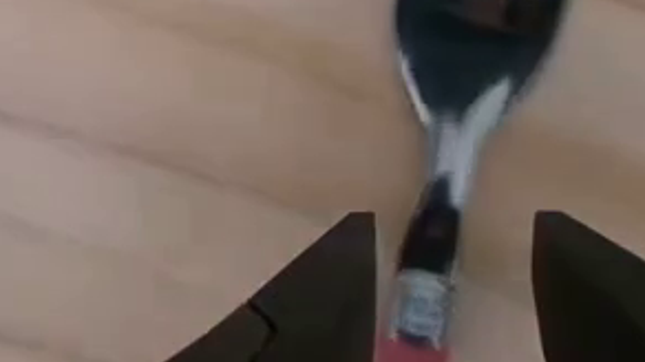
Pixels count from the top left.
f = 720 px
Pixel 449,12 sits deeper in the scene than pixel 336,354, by 0.04 meters.
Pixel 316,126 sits 0.12 meters from the camera.
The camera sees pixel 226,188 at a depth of 0.13 meters.
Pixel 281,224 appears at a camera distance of 0.13 meters.
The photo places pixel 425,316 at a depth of 0.11 meters.
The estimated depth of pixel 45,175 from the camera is 0.13 meters.
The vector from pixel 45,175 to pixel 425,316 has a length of 0.07 meters.
